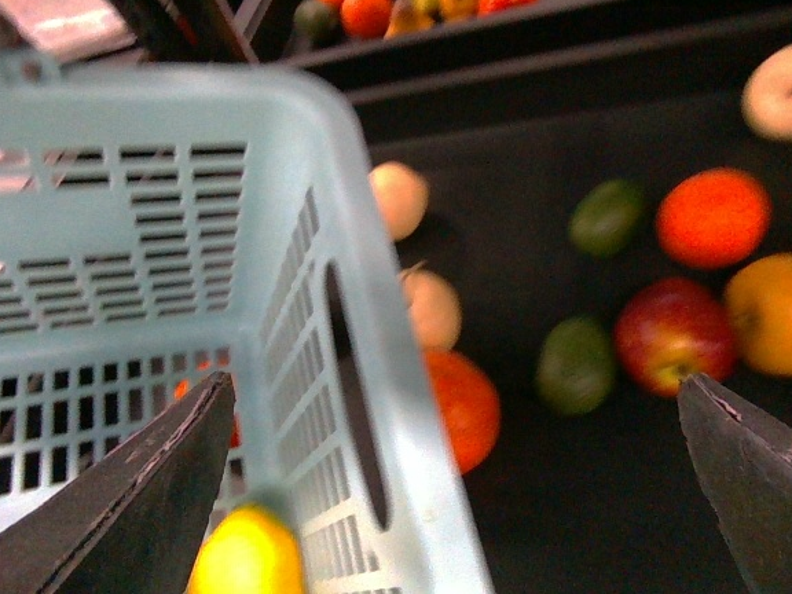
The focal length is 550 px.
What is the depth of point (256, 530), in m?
0.301
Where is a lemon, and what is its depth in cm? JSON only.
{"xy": [249, 560], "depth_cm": 28.9}
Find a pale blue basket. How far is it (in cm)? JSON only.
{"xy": [381, 333], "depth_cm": 18.5}
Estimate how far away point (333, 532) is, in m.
0.252
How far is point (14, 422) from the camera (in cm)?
31.6
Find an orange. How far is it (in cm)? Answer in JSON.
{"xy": [710, 216], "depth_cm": 43.8}
